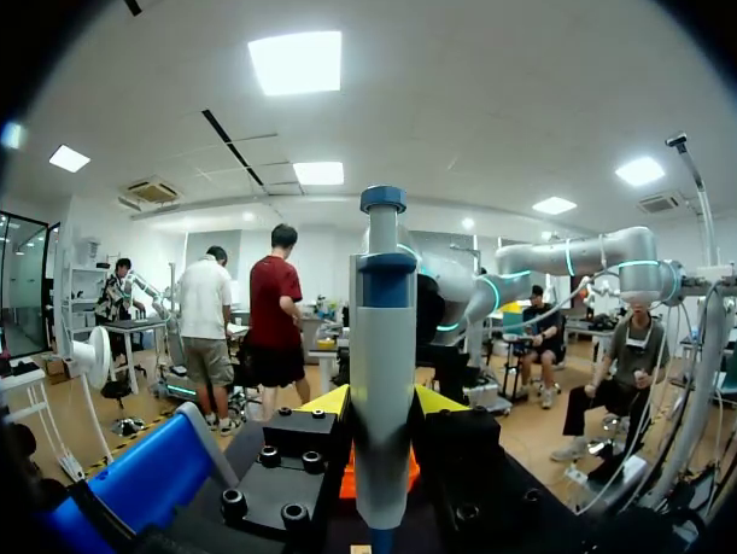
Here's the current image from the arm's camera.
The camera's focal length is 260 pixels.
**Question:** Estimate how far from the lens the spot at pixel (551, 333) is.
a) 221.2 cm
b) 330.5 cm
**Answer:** a) 221.2 cm

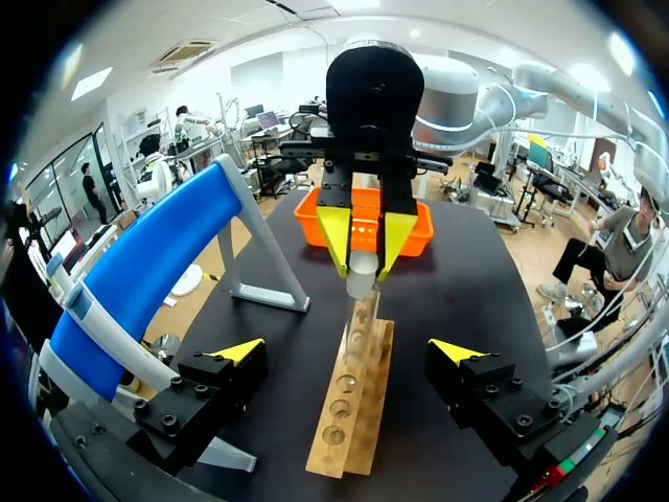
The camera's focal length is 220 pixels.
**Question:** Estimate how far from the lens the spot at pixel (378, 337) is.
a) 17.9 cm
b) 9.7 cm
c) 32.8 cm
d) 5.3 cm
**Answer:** c) 32.8 cm

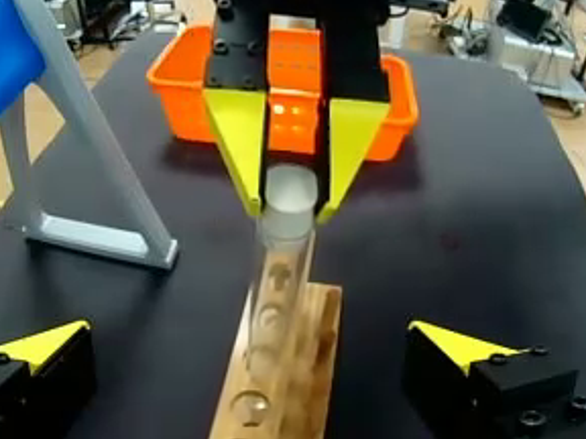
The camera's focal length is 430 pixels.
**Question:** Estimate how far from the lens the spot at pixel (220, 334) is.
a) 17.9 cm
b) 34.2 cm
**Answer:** b) 34.2 cm

